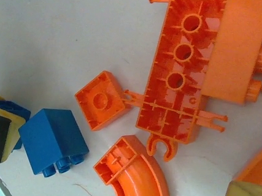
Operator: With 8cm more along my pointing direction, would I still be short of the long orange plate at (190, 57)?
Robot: No.
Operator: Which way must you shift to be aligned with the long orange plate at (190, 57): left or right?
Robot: right
